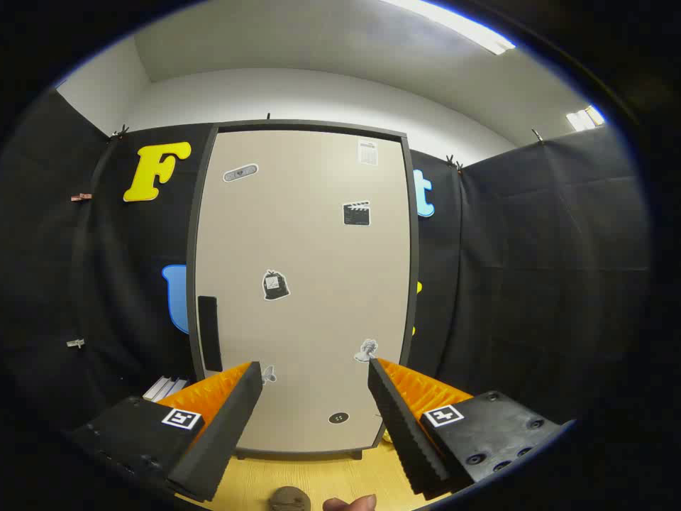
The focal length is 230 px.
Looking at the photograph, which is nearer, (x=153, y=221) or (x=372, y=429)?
(x=372, y=429)

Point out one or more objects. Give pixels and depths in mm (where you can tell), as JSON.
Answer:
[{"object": "tall beige shoe cabinet", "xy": [311, 248], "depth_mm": 350}, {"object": "dark vertical handle", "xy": [209, 333], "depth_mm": 305}, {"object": "light wooden floor", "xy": [311, 479]}]

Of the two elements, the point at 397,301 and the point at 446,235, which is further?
the point at 446,235

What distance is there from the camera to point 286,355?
32.9 centimetres

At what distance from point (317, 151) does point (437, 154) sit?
1.092m

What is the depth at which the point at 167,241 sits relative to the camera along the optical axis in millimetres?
688

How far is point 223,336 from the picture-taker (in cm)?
31.1

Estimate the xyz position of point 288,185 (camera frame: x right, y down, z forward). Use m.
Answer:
(-0.082, -0.130, 0.354)

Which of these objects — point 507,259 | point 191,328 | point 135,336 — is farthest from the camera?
point 507,259

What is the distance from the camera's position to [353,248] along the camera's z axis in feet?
1.192

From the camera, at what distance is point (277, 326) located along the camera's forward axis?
330 mm

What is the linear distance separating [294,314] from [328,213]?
0.613 ft

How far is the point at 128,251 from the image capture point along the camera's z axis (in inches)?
24.04

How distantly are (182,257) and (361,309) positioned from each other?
27.57 inches

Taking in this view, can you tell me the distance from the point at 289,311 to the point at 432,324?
88.1 centimetres

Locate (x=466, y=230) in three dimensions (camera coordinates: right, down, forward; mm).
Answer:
(633, -148, 1042)

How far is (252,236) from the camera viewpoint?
0.335m

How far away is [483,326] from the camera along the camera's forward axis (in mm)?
888
